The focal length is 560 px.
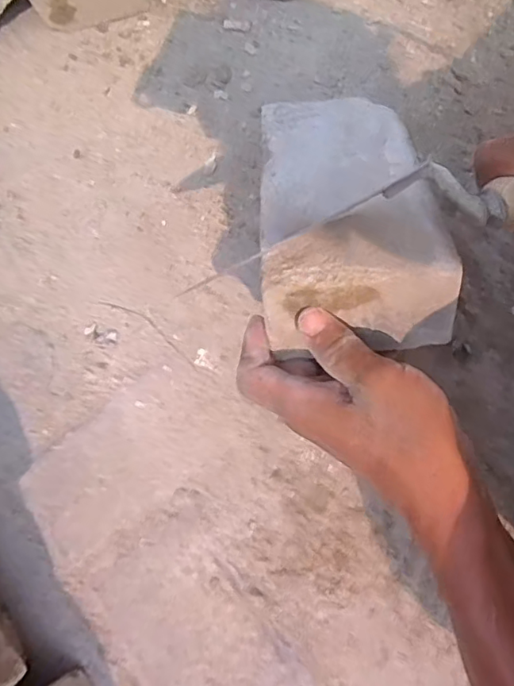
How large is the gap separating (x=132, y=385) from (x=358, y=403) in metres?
0.294

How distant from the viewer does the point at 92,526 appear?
1.632ft

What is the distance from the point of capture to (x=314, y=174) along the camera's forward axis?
1.145ft

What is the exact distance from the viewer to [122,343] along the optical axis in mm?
525

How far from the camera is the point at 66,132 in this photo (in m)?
0.568

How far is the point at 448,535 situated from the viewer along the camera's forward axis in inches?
10.16

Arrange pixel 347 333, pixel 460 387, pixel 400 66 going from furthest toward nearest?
pixel 400 66
pixel 460 387
pixel 347 333

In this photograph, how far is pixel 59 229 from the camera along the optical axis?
1.811ft

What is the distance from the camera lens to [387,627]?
1.570 feet

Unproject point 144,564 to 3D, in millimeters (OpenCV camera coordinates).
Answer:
(-84, 169, 491)

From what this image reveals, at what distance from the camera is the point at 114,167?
557mm

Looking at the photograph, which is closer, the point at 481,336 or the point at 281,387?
the point at 281,387

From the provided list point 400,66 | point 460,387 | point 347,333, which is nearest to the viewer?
point 347,333

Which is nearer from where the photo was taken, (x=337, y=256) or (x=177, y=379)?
(x=337, y=256)

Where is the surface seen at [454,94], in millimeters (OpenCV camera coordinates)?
(198, -251, 520)

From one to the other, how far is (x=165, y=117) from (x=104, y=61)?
9.1 cm

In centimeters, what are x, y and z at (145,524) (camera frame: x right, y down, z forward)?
(-8.5, 14.0, 49.6)

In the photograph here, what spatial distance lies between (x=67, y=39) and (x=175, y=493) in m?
0.459

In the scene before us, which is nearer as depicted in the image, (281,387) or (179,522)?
(281,387)

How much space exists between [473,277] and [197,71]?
343 millimetres

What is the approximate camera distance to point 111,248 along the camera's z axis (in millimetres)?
546

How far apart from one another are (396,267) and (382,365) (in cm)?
5.4

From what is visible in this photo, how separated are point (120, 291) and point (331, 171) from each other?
0.259 m
